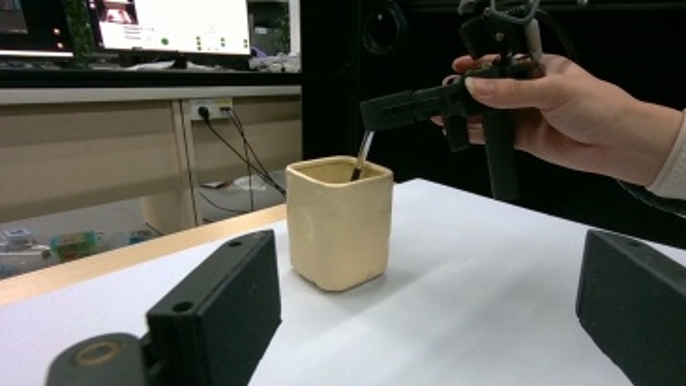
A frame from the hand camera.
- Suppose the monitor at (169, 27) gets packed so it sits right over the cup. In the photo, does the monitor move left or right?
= right
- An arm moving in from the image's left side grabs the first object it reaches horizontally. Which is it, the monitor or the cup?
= the monitor
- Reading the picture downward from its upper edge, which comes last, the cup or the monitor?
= the cup
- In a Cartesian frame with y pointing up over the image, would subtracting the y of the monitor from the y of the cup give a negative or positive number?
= negative
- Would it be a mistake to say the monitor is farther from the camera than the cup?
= no
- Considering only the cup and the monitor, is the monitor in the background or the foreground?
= the background
